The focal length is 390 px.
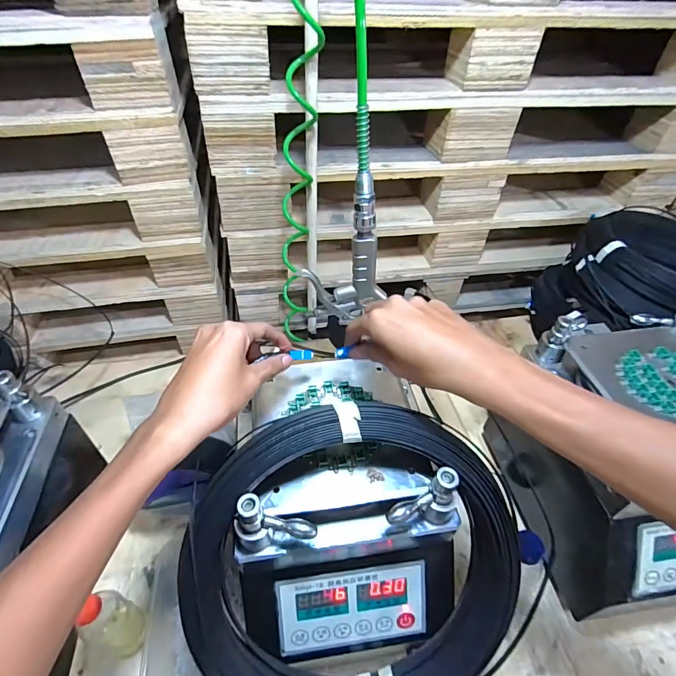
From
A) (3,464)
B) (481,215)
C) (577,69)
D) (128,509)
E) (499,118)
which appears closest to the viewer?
(128,509)

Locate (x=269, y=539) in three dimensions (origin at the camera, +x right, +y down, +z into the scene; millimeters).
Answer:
(-65, 186, 371)

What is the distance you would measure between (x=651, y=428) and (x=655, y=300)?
1.906ft

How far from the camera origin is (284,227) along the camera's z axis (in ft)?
2.605

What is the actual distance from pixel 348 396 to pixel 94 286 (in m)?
0.682

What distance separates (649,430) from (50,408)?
1.923 feet

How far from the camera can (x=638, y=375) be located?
47.1 cm

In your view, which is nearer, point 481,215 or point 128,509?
point 128,509

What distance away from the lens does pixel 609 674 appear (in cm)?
50.0

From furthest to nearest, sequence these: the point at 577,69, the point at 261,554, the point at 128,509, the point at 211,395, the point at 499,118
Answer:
the point at 577,69 > the point at 499,118 > the point at 261,554 > the point at 211,395 > the point at 128,509

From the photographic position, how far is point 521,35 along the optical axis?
0.634 m

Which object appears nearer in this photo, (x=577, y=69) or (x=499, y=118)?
(x=499, y=118)

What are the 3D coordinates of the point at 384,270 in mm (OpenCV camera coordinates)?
(105, -158, 910)

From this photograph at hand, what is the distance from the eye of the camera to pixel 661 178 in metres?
0.863

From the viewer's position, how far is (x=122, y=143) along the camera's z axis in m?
0.638

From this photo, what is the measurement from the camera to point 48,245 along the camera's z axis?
30.49 inches

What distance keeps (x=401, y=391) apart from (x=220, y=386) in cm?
21.3

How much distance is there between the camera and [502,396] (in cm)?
29.3

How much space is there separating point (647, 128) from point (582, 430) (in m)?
0.894

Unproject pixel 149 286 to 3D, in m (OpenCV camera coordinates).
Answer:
(-0.430, -0.118, 0.874)

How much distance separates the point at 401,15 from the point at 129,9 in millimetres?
394

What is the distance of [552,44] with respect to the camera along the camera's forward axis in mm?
930

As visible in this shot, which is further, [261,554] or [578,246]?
[578,246]
